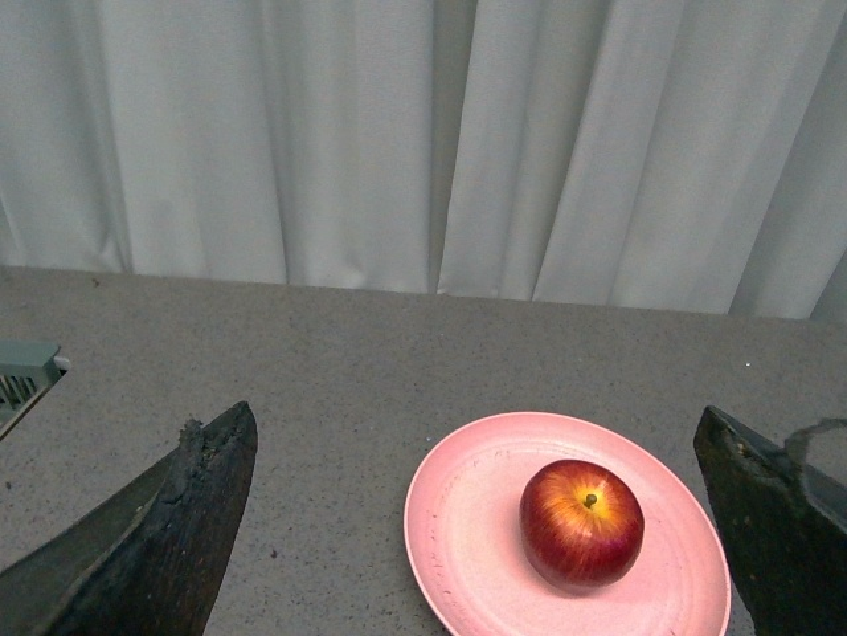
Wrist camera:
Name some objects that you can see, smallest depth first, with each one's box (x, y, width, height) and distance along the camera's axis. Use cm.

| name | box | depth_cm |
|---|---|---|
| red apple | [520, 460, 125, 130] | 32.8 |
| pink plate | [404, 412, 327, 224] | 38.2 |
| white curtain | [0, 0, 847, 321] | 59.7 |

